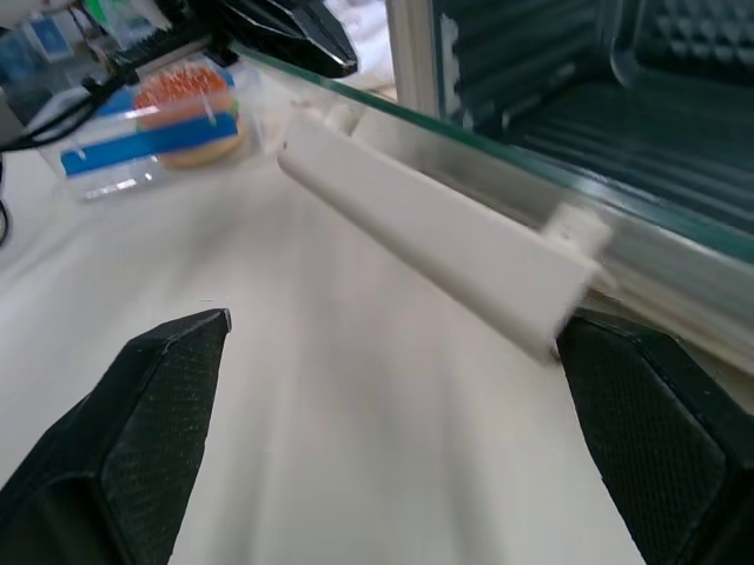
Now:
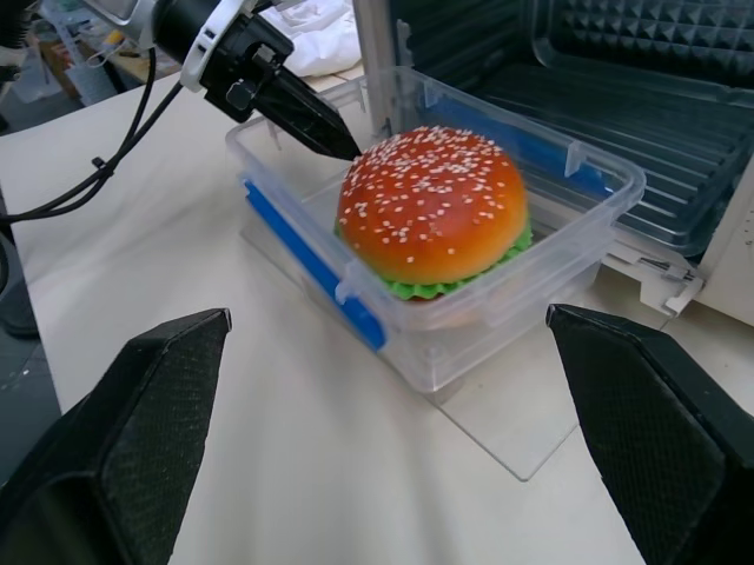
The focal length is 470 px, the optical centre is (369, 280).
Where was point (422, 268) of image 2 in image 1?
moved
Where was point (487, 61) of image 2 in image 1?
[553, 78]
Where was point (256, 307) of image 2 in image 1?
[234, 376]
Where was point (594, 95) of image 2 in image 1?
[695, 124]
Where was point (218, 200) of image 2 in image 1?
[219, 229]
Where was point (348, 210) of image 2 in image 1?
moved
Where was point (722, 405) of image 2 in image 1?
on the gripper
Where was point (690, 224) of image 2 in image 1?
out of view
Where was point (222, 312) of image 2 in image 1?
on the gripper
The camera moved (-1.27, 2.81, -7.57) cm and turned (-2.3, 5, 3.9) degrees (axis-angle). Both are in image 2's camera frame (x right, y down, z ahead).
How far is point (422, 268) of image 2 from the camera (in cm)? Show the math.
Same point in image 1: it moved, so can't triangulate
Depth by eye ≈ 21.3 cm
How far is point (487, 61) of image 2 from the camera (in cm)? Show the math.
Same point in image 1: (553, 78)
Lens distortion: small
With the camera's turn undone = (553, 78) rotated by (2.3, -5, -3.9) degrees = (496, 51)
Shift in y = 51 - 61 = -10 px
Pixels from centre = 51 - 280 = -229 px
Depth = (focal length · move down - pixels from centre · move ahead) / shift = (470 · 2.81 - (-229) · (-7.57)) / (-10) = (1320.7 - 1733.53) / (-10) = -412.83 / (-10) = 41.3 cm
